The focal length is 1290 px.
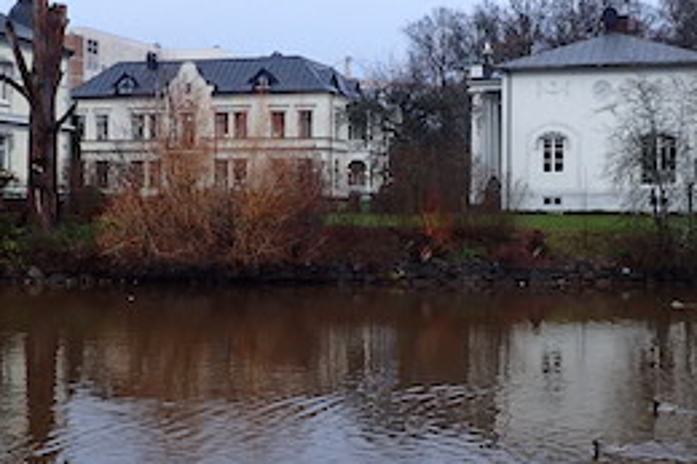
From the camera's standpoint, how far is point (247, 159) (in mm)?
41033

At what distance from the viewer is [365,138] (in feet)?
194

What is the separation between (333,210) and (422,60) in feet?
82.4

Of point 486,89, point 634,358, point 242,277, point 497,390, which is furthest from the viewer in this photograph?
point 486,89

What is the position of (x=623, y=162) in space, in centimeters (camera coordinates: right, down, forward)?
(921, -234, 4357)

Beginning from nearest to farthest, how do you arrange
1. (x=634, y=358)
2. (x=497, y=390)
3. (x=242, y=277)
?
1. (x=497, y=390)
2. (x=634, y=358)
3. (x=242, y=277)

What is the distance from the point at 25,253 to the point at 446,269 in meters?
13.6

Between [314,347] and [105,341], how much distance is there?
172 inches

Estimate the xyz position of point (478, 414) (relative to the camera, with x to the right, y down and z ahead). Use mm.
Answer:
(1875, 2630, 18796)

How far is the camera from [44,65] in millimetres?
41839

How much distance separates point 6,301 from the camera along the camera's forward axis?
3538 centimetres

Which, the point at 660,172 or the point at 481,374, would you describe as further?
the point at 660,172

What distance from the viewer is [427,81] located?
65286mm

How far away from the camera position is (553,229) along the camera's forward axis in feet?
138

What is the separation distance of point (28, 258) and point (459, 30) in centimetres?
3148

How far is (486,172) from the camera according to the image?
47647mm

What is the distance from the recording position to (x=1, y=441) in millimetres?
16664

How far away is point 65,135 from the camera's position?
212ft

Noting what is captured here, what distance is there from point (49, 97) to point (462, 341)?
67.6 ft

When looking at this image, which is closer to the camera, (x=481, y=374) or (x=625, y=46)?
(x=481, y=374)

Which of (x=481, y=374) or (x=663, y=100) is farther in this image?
(x=663, y=100)

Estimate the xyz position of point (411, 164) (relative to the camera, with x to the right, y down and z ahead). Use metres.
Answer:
(2.16, -2.31, 44.49)

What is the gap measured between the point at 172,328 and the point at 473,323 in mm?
7018
